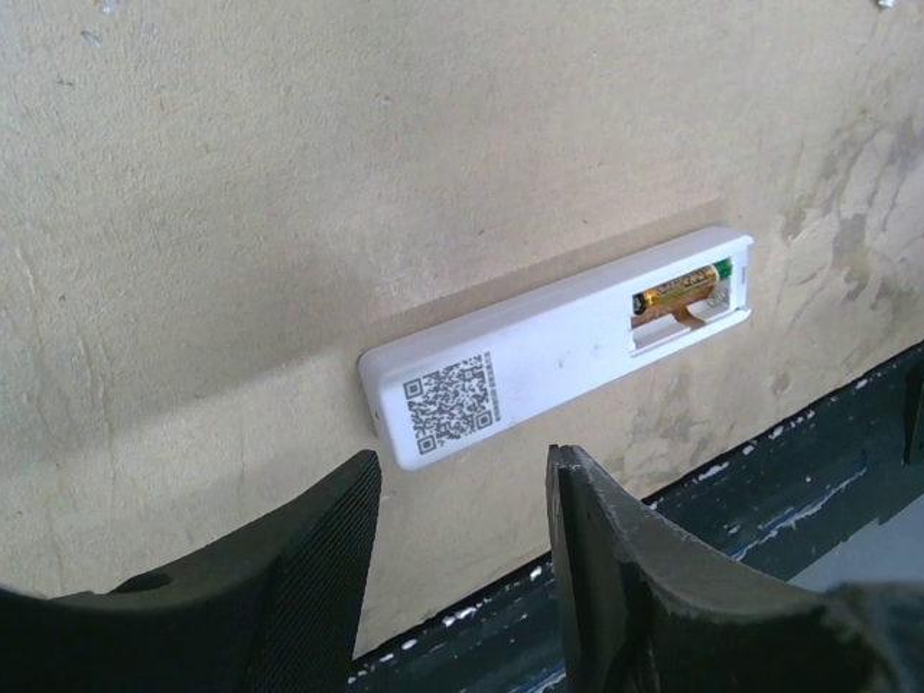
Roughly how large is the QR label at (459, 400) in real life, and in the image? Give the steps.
True size: about 2.7 cm
Edges: (411, 419), (494, 387)
Size in the image = sqrt((494 - 411)^2 + (419 - 387)^2) = 89 px
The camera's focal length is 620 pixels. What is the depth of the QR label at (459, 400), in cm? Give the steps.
Depth = focal length * true size / size in the image = 620 * 2.7 / 89 = 18.8 cm
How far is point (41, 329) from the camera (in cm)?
14.5
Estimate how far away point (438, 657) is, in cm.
24.7
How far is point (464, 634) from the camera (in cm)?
24.9
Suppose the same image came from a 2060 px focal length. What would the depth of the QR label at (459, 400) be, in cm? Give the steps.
Depth = focal length * true size / size in the image = 2060 * 2.7 / 89 = 62.5 cm
